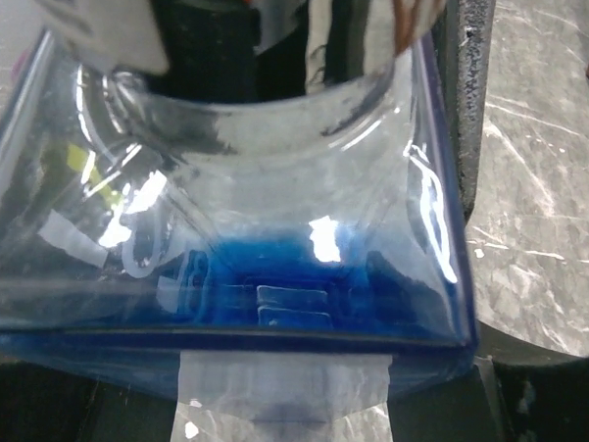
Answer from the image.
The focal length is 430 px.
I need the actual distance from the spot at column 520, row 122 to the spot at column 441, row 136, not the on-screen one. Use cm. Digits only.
35.2

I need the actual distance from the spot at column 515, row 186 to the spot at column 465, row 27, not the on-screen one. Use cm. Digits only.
31.3

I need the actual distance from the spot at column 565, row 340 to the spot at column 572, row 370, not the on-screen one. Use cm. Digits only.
32.1

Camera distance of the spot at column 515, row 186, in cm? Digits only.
34.8

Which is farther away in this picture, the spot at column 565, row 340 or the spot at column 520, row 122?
spot at column 520, row 122

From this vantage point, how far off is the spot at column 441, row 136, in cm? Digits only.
8.0

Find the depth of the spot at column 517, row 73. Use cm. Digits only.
40.0

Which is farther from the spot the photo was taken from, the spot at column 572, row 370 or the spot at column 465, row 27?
spot at column 465, row 27

